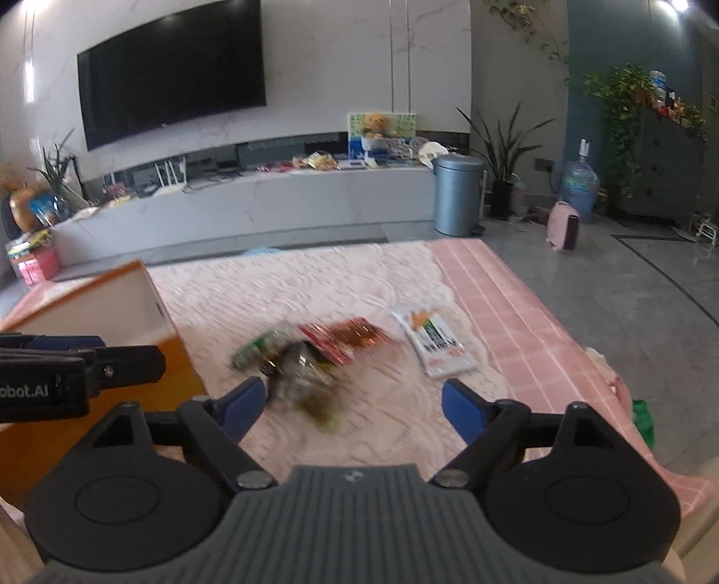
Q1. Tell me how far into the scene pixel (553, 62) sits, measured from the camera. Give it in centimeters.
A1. about 147.4 cm

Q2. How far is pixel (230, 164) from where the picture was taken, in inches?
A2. about 69.0 in

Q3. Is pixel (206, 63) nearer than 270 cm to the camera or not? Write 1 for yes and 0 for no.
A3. 1

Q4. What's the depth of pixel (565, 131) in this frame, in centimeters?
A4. about 174.4 cm

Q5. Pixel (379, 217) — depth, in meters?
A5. about 1.743 m

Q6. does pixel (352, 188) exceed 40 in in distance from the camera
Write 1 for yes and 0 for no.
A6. 1

